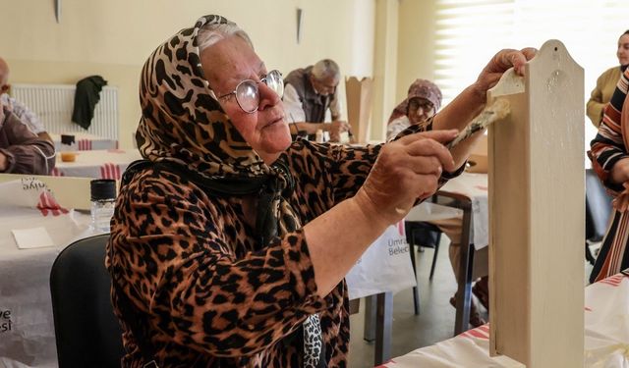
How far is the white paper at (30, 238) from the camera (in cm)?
152.8
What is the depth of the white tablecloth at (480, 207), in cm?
243.4
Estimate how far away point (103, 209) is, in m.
1.699
